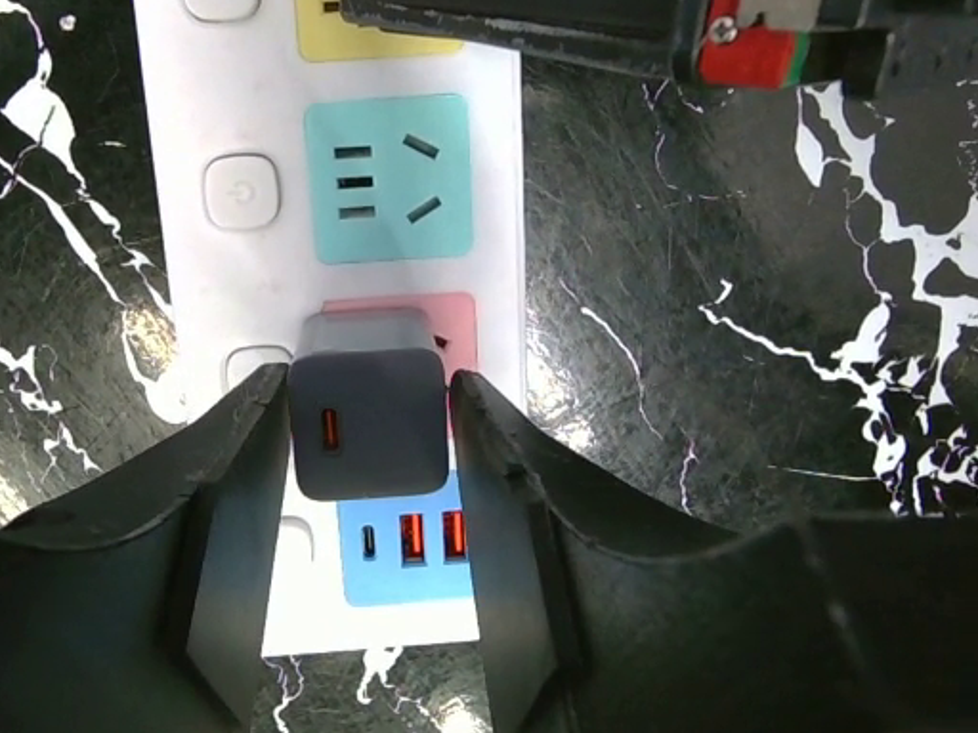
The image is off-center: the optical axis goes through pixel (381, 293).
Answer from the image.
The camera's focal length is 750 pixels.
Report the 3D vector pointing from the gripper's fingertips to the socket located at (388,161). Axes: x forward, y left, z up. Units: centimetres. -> (0.6, -0.3, 4.7)
